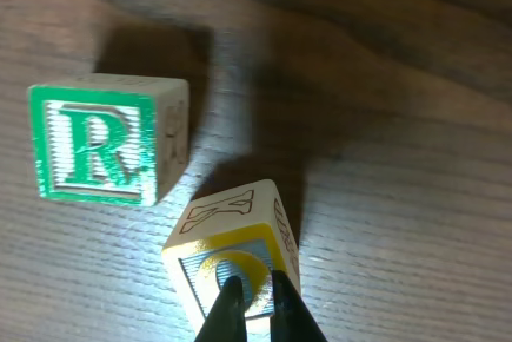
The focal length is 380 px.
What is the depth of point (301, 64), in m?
0.107
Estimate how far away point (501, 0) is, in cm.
9.8
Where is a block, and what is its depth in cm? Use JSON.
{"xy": [108, 117], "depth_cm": 8.6}
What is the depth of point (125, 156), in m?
0.089
